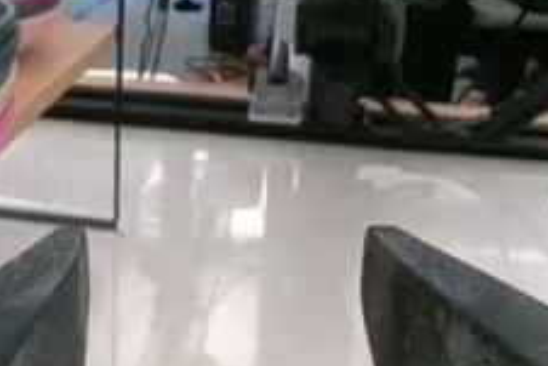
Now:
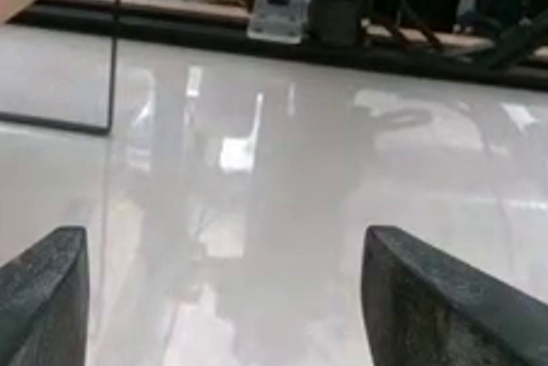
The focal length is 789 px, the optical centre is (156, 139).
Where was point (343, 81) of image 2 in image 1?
[345, 158]
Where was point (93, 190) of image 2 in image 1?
[103, 281]
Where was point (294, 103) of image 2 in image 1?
[298, 181]
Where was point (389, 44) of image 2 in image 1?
[387, 121]
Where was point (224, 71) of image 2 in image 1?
[228, 154]
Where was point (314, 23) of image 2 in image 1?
[313, 103]
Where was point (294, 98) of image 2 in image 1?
[298, 176]
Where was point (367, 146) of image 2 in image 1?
hidden
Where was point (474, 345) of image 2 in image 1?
on the gripper
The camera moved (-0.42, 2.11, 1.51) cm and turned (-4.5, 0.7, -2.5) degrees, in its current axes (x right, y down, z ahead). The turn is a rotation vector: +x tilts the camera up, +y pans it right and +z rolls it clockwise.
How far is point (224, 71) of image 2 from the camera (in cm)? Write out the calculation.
Same point in image 1: (228, 154)
Lens distortion: small
Without the rotation = (228, 154) rotated by (4.5, -0.7, 2.5) degrees = (219, 95)
Disparity in y = 95 - 71 = 24 px
Pixels from centre = 95 - 139 = -44 px
Depth = (focal length * move down - pixels from centre * move ahead) / disparity = (789 * 2.11 - (-44) * 1.51) / 24 = (1664.79 - (-66.44)) / 24 = 1731.23 / 24 = 72.1 cm
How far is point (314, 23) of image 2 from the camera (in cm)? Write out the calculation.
Same point in image 1: (313, 103)
Lens distortion: small
Without the rotation = (313, 103) rotated by (4.5, -0.7, 2.5) degrees = (307, 47)
Disparity in y = 47 - 23 = 24 px
Pixels from centre = 47 - 139 = -92 px
Depth = (focal length * move down - pixels from centre * move ahead) / disparity = (789 * 2.11 - (-92) * 1.51) / 24 = (1664.79 - (-138.92)) / 24 = 1803.71 / 24 = 75.2 cm
